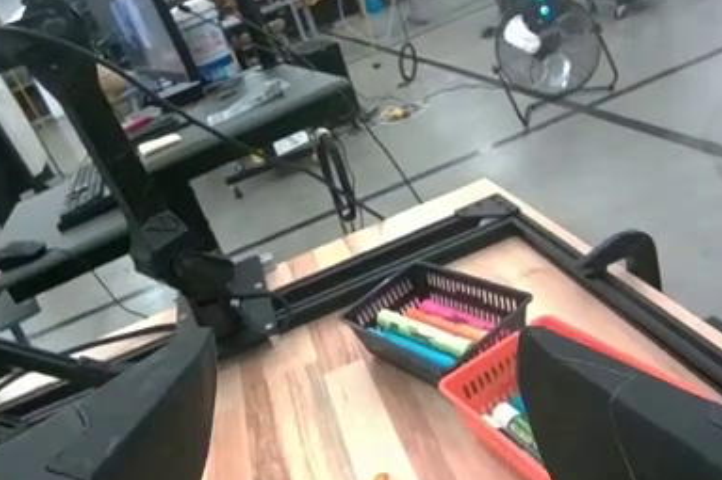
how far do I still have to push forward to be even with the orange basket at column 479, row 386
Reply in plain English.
The approach-axis offset between the TCP and the orange basket at column 479, row 386 is 0.314 meters.
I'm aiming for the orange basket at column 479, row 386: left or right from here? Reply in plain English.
The side of the gripper that the orange basket at column 479, row 386 is on is the right.
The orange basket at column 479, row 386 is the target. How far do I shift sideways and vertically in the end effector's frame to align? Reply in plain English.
In the gripper's frame, pointing the fingers straight at the orange basket at column 479, row 386 calls for a shift of 0.125 meters right and 0.221 meters down.
